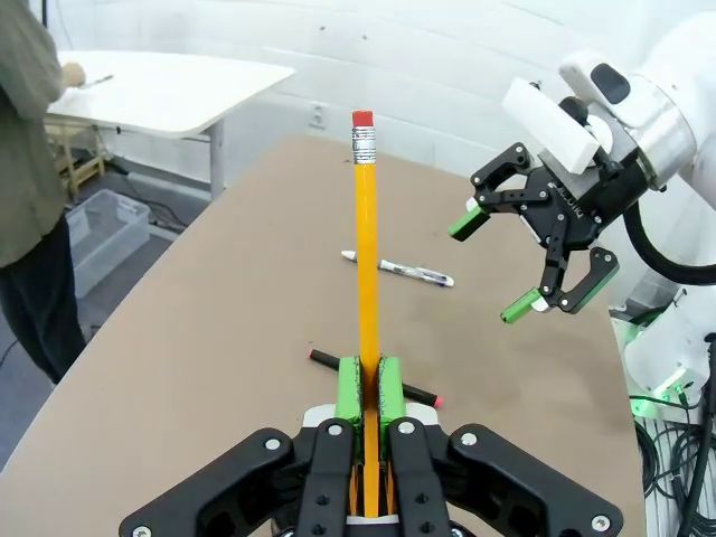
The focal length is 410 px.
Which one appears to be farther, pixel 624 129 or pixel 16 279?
pixel 16 279

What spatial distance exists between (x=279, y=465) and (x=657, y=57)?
350 millimetres

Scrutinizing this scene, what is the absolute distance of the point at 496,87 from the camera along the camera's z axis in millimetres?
1371

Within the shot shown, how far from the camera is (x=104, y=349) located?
337 mm

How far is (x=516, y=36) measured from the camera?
1225 mm

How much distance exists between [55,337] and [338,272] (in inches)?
32.50

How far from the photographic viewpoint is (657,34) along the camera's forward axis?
1009 mm

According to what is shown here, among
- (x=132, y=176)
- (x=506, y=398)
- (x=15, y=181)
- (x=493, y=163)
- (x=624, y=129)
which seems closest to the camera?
(x=624, y=129)

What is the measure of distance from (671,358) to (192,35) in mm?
2046

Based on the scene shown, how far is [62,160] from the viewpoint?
182.0 cm

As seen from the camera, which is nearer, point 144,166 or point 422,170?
point 422,170

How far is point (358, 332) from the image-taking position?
41.3cm

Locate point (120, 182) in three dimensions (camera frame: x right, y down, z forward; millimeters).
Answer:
(-1361, -525, 2016)

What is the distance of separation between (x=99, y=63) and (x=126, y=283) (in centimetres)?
91.6

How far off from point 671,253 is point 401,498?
2087mm

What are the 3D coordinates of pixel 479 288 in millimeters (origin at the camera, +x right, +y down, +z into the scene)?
(154, 17, 496)

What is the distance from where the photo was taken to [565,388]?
396 mm

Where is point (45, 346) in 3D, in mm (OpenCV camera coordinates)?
(-812, 188, 822)

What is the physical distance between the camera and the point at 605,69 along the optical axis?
21.4 centimetres

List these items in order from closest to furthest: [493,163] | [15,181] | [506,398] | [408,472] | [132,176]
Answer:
[408,472], [493,163], [506,398], [15,181], [132,176]

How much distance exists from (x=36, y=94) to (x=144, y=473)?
627 millimetres

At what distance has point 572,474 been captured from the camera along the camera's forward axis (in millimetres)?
318
